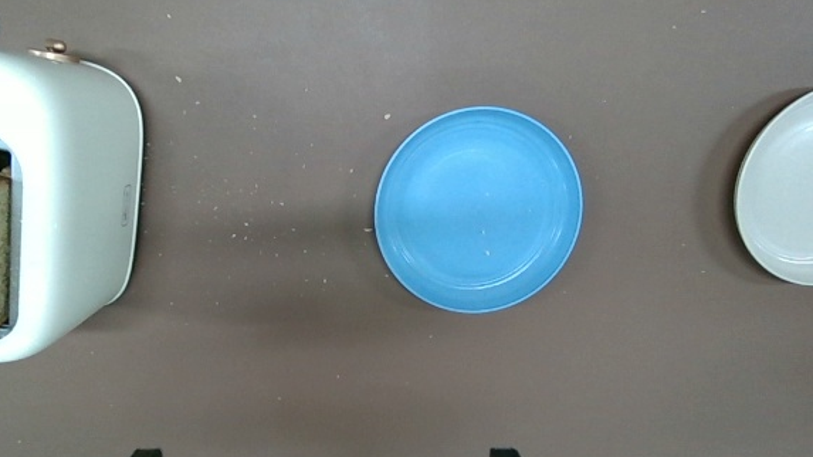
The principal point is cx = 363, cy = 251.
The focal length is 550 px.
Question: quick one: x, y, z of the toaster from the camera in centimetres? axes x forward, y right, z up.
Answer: (36.6, -21.4, 9.2)

